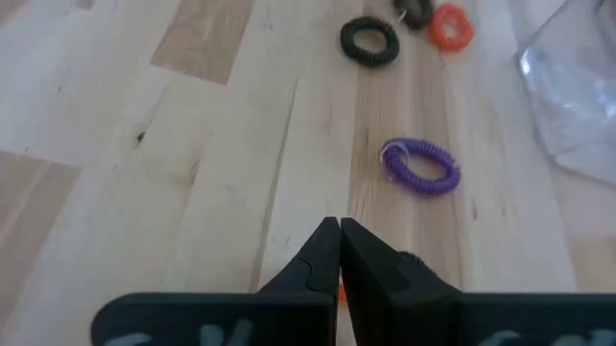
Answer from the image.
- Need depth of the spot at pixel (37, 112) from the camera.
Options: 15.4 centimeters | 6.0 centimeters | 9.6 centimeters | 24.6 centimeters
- 15.4 centimeters
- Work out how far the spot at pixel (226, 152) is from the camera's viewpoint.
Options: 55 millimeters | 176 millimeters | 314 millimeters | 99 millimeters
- 176 millimeters
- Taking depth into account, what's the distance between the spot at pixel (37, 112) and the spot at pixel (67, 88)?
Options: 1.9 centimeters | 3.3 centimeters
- 1.9 centimeters
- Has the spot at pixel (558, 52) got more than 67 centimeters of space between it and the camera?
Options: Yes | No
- No
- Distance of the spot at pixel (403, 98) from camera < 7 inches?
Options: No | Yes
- No
